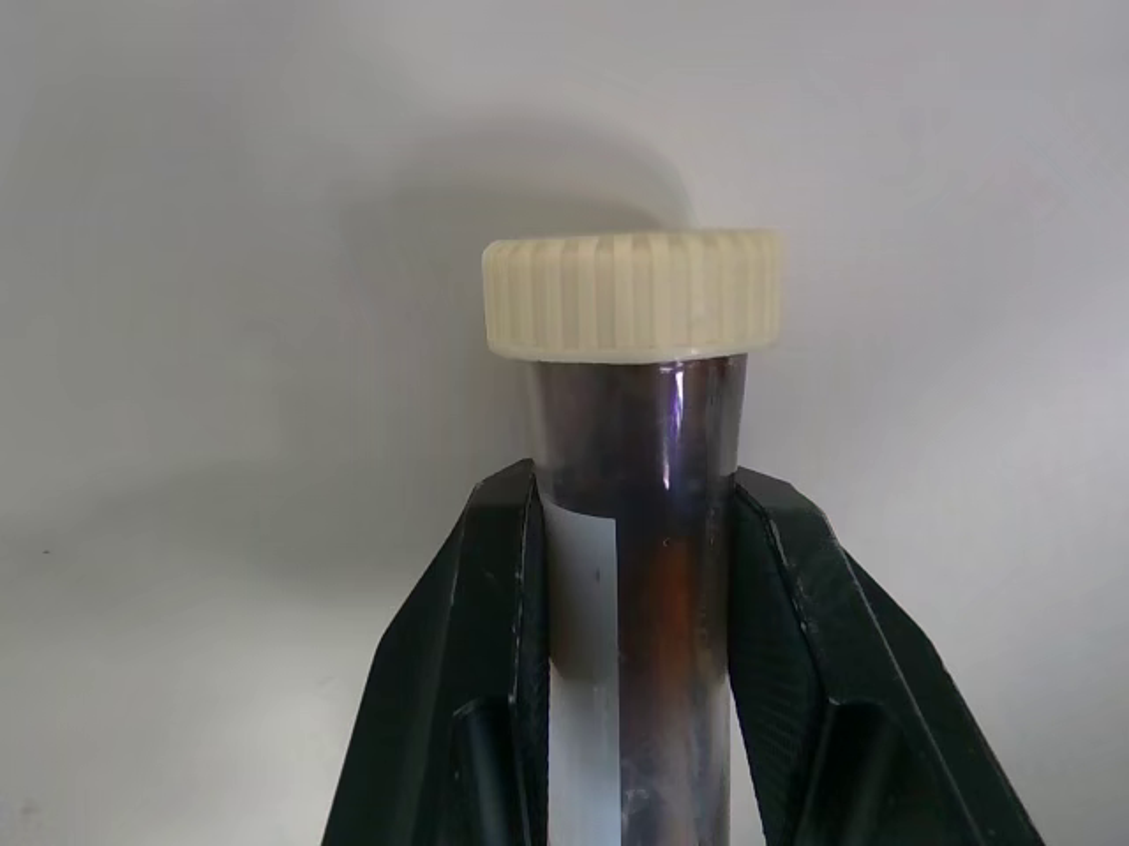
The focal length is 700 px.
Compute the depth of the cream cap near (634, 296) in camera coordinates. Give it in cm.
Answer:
6.8 centimeters
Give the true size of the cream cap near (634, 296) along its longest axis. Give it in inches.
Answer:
1.3 inches
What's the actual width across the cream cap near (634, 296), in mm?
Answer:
13 millimeters
